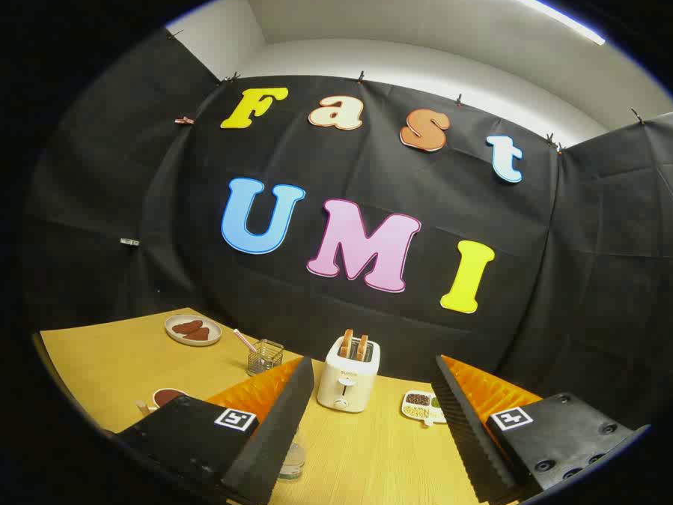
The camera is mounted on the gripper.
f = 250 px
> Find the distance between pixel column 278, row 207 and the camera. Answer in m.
It's about 0.871 m away.
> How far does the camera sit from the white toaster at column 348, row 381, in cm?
About 44.5 cm.
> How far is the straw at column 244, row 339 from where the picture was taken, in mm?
It's about 571 mm away.
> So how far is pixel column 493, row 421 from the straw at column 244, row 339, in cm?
About 62.9 cm.
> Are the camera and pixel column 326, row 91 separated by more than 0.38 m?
yes
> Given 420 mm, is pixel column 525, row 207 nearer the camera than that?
no
